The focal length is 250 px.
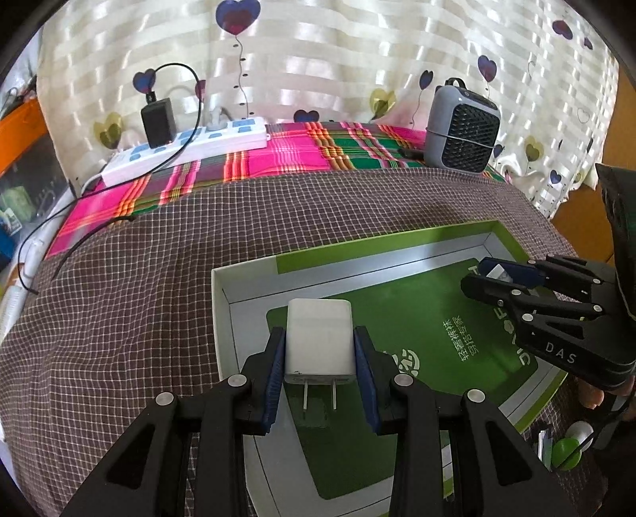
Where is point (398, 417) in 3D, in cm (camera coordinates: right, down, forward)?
(2.6, 4.6, 6.4)

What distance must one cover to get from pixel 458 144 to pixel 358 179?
15.8 centimetres

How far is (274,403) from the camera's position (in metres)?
0.08

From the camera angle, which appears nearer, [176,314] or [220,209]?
[176,314]

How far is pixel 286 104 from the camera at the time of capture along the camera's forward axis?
341 mm

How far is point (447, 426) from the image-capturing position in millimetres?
63

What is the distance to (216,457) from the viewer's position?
0.04 m

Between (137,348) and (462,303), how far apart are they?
23.2cm

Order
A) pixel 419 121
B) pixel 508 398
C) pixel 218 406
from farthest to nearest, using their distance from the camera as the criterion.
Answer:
pixel 419 121 > pixel 508 398 > pixel 218 406

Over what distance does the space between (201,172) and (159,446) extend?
0.941 feet

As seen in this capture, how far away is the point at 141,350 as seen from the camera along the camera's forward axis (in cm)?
12.3

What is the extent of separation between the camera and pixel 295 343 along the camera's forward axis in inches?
4.25

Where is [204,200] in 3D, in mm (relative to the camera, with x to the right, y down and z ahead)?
(-102, -64, 201)

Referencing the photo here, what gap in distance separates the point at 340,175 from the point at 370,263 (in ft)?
0.45

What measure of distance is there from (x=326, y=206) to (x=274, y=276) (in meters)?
0.10

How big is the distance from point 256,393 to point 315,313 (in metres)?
0.05

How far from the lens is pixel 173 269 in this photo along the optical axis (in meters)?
0.16

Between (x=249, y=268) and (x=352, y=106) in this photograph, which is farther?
(x=352, y=106)

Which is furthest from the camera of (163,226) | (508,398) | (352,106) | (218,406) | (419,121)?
(419,121)

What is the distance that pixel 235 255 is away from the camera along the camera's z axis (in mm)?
177

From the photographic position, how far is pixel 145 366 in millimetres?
117

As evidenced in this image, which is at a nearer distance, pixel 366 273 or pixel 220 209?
pixel 366 273

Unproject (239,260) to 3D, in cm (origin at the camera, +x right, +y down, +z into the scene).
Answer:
(-5.6, -0.7, 17.3)
